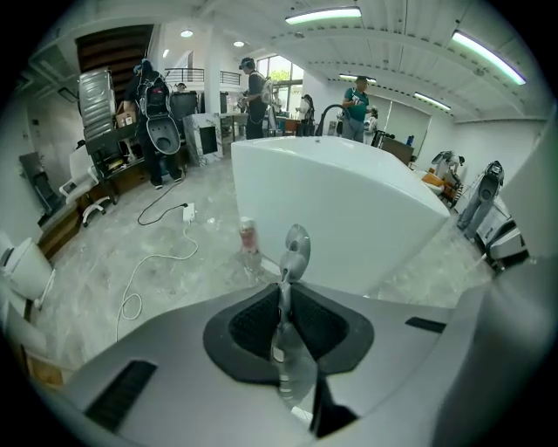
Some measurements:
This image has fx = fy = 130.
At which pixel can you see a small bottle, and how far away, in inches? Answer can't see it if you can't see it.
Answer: [248, 238], 26.6 in
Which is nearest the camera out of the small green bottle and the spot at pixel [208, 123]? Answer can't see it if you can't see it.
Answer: can't see it
